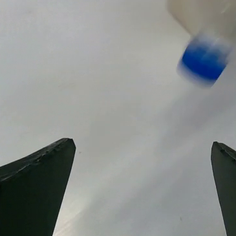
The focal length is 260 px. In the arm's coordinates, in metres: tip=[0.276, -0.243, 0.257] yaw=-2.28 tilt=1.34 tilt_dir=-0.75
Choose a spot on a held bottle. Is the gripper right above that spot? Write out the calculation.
Held bottle: at (235, 6)
Going straight down, the gripper lands at: (114, 203)
Offset right in the image: about 0.157 m
Offset up in the image: about 0.279 m
Image right, in the arm's axes = (cos(yaw), sin(yaw)) = (cos(-2.28), sin(-2.28)) = (-0.651, -0.759)
Image up, in the arm's axes = (-sin(yaw), cos(yaw)) = (0.759, -0.651)
Move = offset right * image right + offset up * image up = 0.157 * (-0.651, -0.759) + 0.279 * (0.759, -0.651) = (0.110, -0.301) m
Target = tip + move = (0.276, -0.243) + (0.110, -0.301) = (0.386, -0.544) m
Length of the move = sqrt(0.110^2 + (-0.301)^2) = 0.320 m
Lined up (within 0.02 m)? 0.320 >= 0.02, so no
